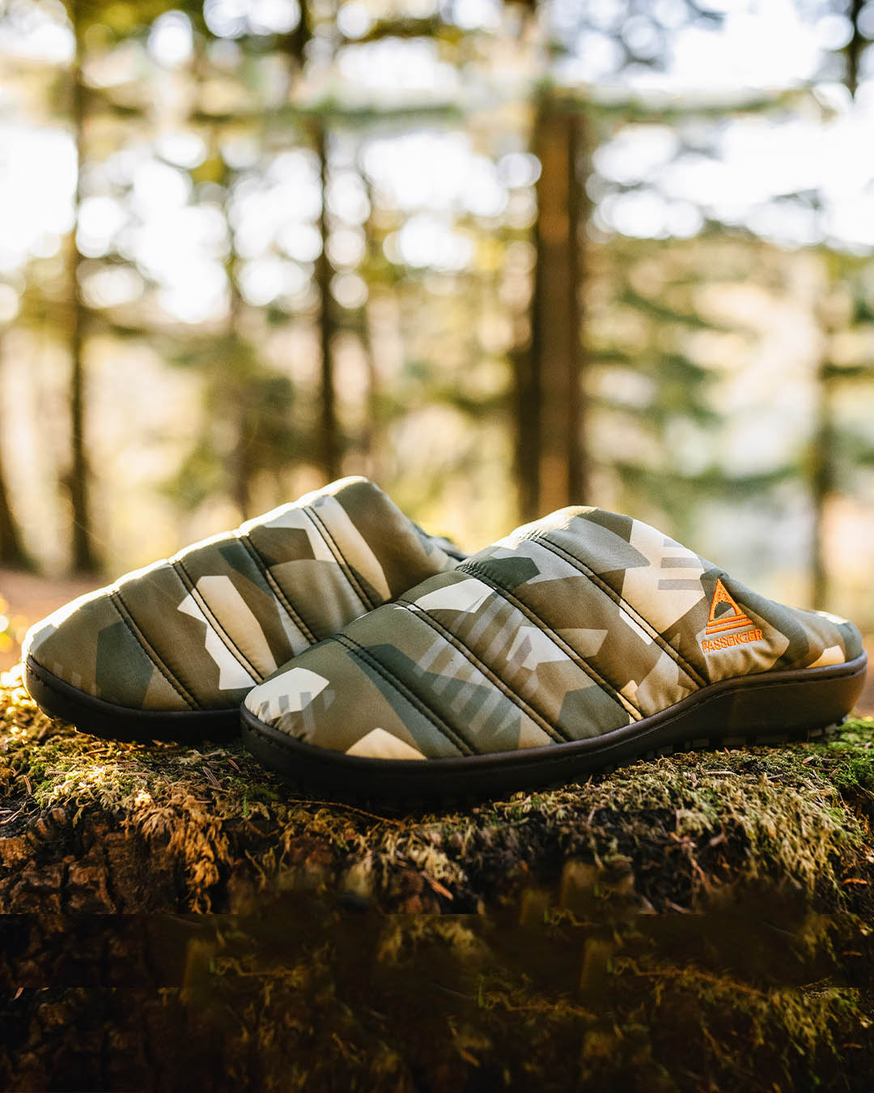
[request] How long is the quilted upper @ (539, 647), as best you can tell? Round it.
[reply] Around 10 inches, longest side.
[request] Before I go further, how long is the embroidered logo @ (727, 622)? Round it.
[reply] I'd put the embroidered logo @ (727, 622) at 1 inch.
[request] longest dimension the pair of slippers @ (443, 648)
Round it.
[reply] It measures roughly 14 inches.
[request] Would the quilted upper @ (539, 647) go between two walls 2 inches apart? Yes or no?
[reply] no
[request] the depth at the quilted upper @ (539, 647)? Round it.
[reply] 15 inches, roughly.
